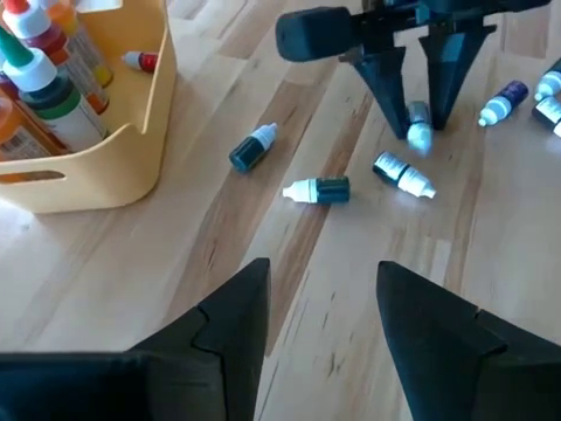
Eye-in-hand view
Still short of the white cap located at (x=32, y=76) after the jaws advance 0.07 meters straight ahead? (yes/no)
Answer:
yes
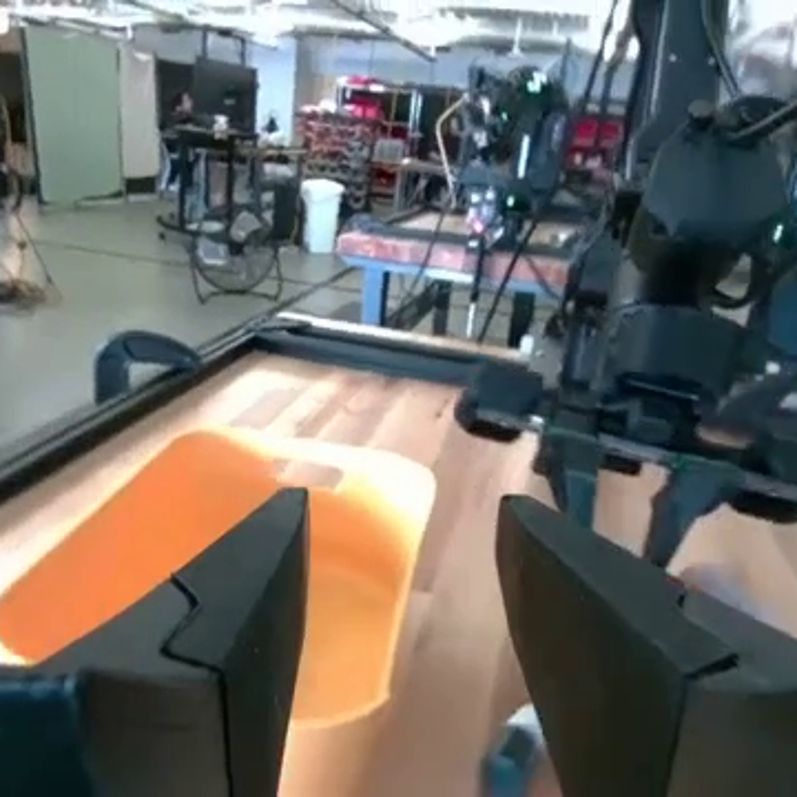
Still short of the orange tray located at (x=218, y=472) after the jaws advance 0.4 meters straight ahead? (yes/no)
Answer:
no
